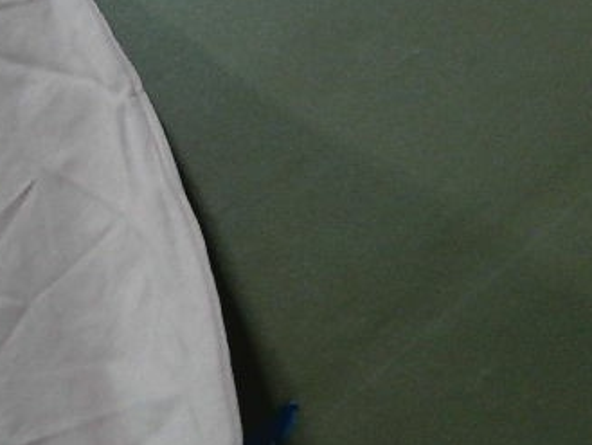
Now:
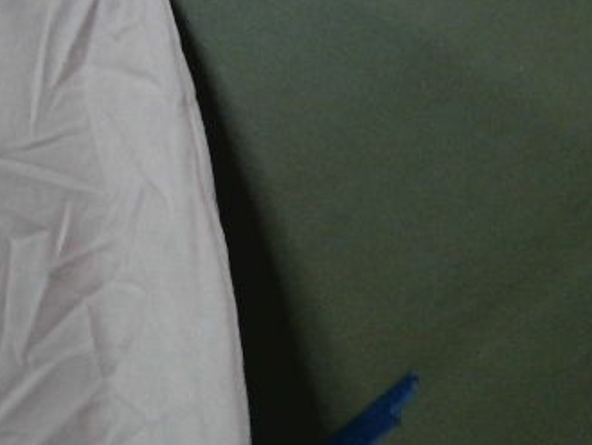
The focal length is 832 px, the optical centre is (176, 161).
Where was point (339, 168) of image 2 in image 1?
[208, 162]
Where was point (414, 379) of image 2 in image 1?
[294, 408]
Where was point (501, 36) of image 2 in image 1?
[392, 13]
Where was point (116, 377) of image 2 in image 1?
out of view
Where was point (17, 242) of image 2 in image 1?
out of view
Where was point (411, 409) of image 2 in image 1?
out of view
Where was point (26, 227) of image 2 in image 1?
out of view
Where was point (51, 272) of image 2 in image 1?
out of view
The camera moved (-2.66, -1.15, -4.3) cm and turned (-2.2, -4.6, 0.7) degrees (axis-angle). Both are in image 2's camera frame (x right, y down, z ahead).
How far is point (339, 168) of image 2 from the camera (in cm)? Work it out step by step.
Match in image 1: (208, 162)
Lens distortion: small
Without the rotation = (208, 162) rotated by (2.2, 4.6, -0.7) degrees = (275, 129)
Parallax in x = 275 - 339 = -64 px
Pixels from centre = 275 - 176 = 99 px
Depth = (focal length * move right - pixels from centre * move ahead) / parallax = (832 * (-2.66) - 99 * (-4.3)) / (-64) = (-2213.12 - (-425.7)) / (-64) = -1787.42 / (-64) = 27.9 cm
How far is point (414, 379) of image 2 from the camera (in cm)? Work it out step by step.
Match in image 1: (294, 408)
Lens distortion: small
Without the rotation = (294, 408) rotated by (2.2, 4.6, -0.7) degrees = (364, 375)
Parallax in x = 364 - 414 = -50 px
Pixels from centre = 364 - 176 = 188 px
Depth = (focal length * move right - pixels from centre * move ahead) / parallax = (832 * (-2.66) - 188 * (-4.3)) / (-50) = (-2213.12 - (-808.4)) / (-50) = -1404.72 / (-50) = 28.1 cm
